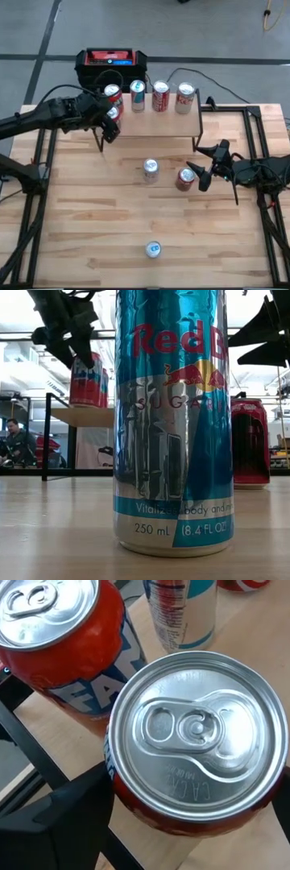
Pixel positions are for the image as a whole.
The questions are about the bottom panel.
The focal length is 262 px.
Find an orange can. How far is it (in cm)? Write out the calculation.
Pixel: (199, 741)
Endpoints: (196, 651), (196, 836)
Size in pixels = 836 - 651 = 185 px
Actual size ≈ 6.3 cm
Distance = focal length · actual size / size in pixels = 262 · 6.3 / 185 = 8.9 cm
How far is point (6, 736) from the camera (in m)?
1.193
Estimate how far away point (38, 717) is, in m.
0.238
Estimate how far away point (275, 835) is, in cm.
31.0
